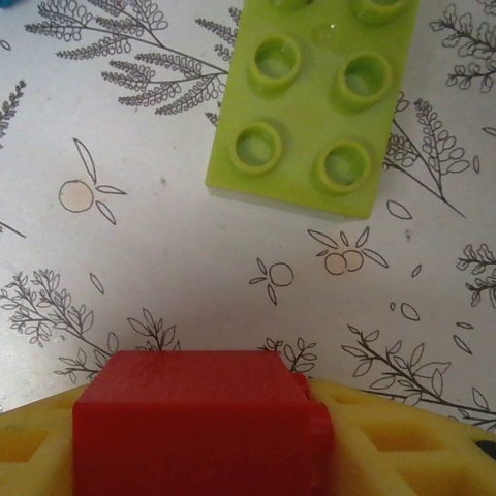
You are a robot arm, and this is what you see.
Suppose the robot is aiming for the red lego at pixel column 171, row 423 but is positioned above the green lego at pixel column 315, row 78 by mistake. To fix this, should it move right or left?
left
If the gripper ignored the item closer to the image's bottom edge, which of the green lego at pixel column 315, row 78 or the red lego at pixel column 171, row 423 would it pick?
the green lego
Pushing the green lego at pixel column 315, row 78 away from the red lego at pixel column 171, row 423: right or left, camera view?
right
